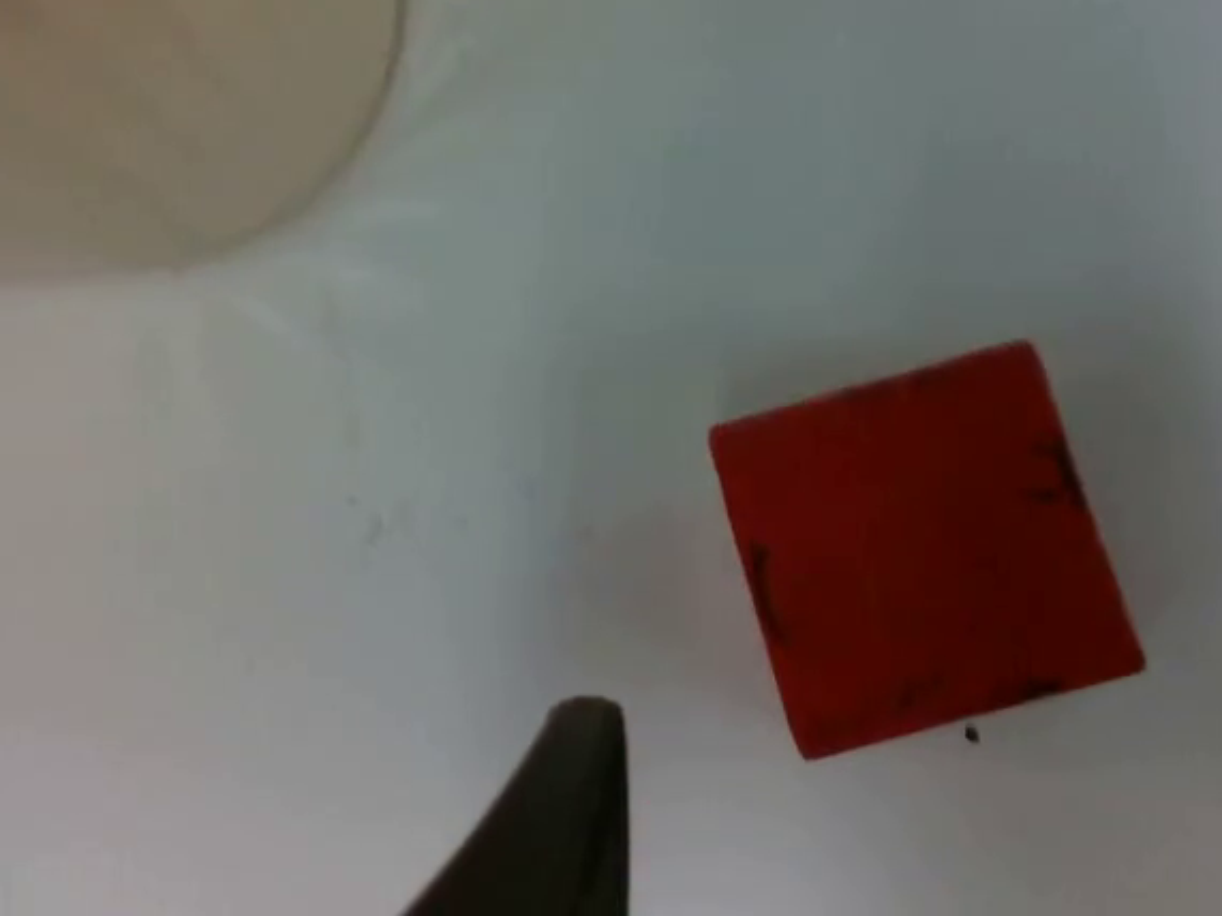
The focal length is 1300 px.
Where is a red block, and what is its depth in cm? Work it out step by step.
Location: (921, 542)
Opposite edges: (753, 599), (1088, 503)
Span in the image = √((1088 - 753)² + (599 - 503)²) = 348 px
Real span ≈ 4.9 cm
Depth = focal length × real span / span in the image = 1300 × 4.9 / 348 = 18.3 cm
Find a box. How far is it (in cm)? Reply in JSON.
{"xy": [180, 69], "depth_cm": 19.2}
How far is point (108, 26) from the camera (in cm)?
17.2
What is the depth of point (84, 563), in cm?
24.9
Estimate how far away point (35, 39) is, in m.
0.164
